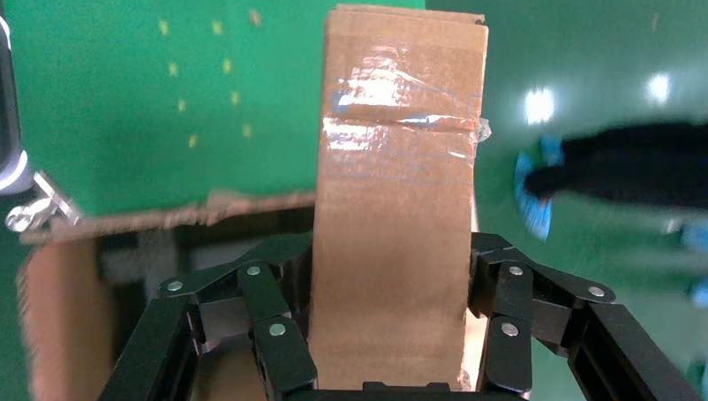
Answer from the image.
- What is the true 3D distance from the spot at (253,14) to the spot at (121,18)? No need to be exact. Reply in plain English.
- approx 7 in
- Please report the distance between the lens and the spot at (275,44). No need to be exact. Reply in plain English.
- Its depth is about 24 in.
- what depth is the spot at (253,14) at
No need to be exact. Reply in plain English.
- It's roughly 23 in from the lens.
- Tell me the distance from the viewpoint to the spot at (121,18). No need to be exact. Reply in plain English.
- About 22 in.
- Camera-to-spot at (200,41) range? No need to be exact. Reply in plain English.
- I'd estimate 23 in.
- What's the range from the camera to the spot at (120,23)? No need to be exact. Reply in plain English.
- 22 in.
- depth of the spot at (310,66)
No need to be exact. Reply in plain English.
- Around 24 in.
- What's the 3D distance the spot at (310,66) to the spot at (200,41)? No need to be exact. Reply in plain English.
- My estimate is 6 in.
